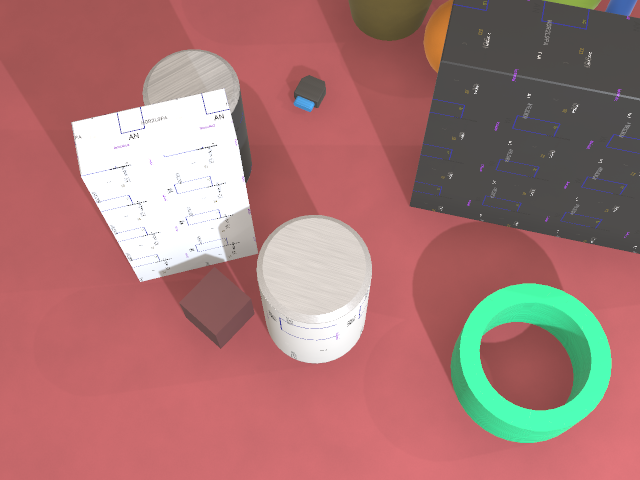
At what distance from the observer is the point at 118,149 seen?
528mm

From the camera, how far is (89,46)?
773 millimetres

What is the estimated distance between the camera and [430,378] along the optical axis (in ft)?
2.19

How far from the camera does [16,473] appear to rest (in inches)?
25.26

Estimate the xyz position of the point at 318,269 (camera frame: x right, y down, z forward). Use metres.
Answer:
(-0.001, 0.019, 0.581)

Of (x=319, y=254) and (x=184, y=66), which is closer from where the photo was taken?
(x=319, y=254)

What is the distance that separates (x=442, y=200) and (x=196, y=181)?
0.696 ft

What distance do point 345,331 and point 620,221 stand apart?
0.716ft

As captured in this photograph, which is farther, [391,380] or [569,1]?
[569,1]

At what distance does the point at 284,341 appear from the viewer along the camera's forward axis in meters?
0.64

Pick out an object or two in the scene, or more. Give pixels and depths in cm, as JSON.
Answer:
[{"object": "cube", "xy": [217, 307], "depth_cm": 64.9}, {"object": "can", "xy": [314, 287], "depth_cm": 57.6}]

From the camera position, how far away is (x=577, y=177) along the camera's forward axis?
2.014ft

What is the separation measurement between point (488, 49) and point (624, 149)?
0.373 ft

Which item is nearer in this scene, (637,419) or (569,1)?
(637,419)

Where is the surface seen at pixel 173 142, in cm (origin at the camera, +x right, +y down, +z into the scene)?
(-8.5, -5.7, 53.0)

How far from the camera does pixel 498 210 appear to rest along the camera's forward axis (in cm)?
68.7

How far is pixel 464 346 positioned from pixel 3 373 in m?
0.33

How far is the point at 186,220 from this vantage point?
614 mm
